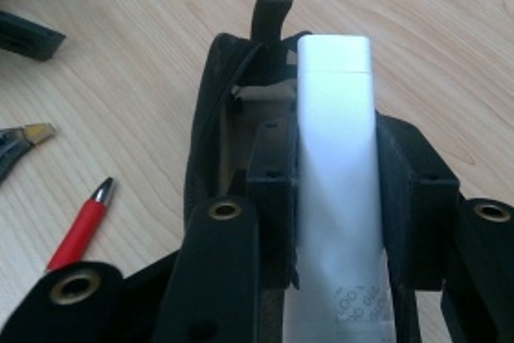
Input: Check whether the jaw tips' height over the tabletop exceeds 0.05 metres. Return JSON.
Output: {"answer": true}
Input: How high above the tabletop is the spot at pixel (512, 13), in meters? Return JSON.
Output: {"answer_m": 0.000}
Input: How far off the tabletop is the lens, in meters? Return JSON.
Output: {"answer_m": 0.214}
